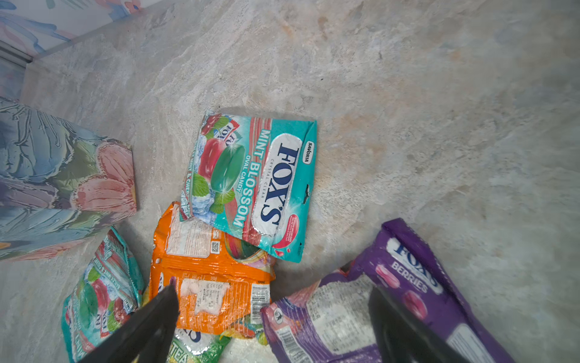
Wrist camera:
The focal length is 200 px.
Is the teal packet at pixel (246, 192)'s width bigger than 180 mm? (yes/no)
no
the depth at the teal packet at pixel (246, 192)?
202 mm
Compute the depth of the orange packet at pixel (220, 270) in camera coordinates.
209 mm
